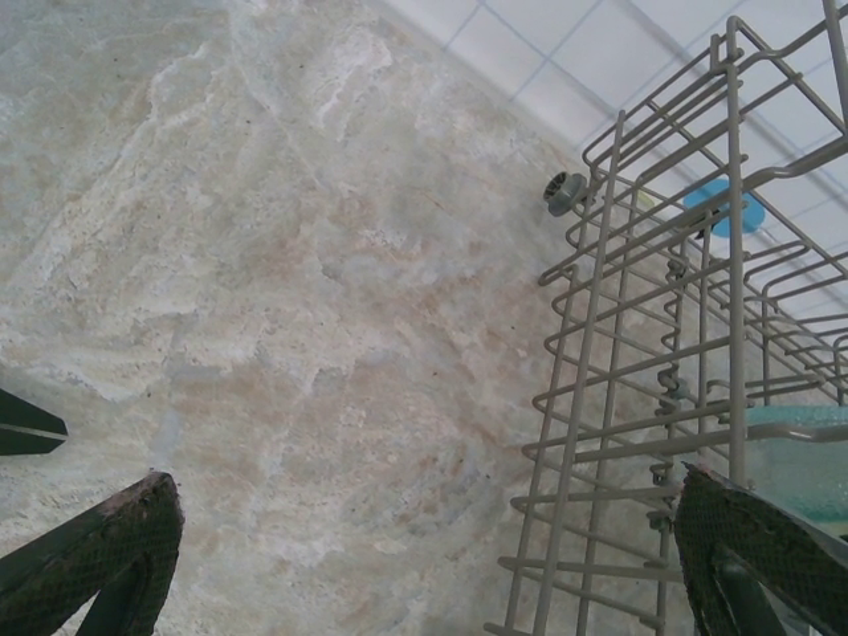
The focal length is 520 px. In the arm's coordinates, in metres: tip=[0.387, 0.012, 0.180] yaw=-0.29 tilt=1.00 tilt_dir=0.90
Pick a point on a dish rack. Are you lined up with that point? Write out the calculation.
Dish rack: at (640, 407)
Spot straight below the gripper: (238, 529)
Error right in the image ≈ 0.278 m
Error up in the image ≈ 0.087 m
Image right, in the arm's axes = (cos(yaw), sin(yaw)) = (cos(-0.29), sin(-0.29)) = (0.958, -0.286)
Image up, in the arm's axes = (-sin(yaw), cos(yaw)) = (0.286, 0.958)
Move = error right × image right + error up × image up = 0.278 × (0.958, -0.286) + 0.087 × (0.286, 0.958) = (0.291, 0.004) m
New position = tip + move = (0.387, 0.012) + (0.291, 0.004) = (0.678, 0.016) m
Distance to move = √(0.291² + 0.004²) = 0.291 m
Lined up (within 0.02 m)? 0.291 ≥ 0.02, so no
